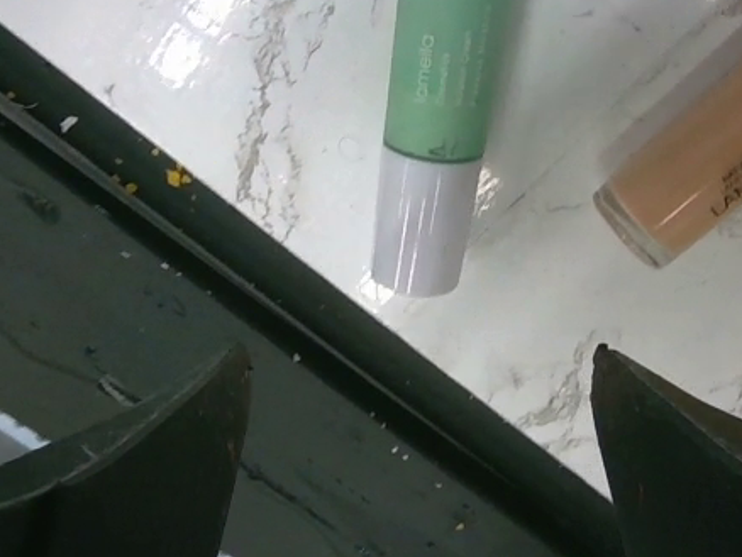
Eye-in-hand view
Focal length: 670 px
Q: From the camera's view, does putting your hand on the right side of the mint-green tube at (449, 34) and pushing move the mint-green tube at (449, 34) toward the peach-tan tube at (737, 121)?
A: no
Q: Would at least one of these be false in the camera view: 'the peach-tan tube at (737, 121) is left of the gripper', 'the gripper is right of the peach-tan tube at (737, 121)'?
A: yes
